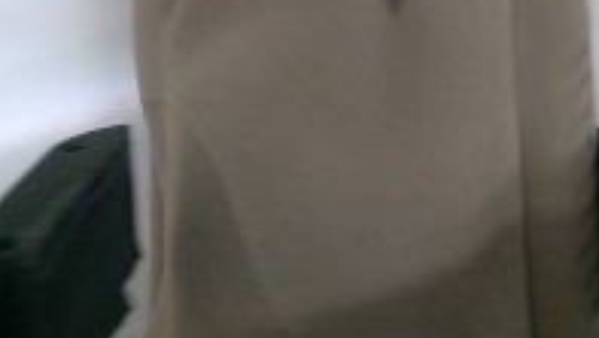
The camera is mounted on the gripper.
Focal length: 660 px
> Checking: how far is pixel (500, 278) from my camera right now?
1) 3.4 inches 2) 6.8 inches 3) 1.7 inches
1)
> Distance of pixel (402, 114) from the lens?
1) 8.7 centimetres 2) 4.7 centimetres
1)
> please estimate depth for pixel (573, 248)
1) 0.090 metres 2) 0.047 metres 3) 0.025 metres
1)
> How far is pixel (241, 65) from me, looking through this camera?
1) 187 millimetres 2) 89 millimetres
2)
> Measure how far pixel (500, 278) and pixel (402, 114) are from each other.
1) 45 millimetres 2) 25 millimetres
2)
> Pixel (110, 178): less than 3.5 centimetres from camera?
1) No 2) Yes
1)
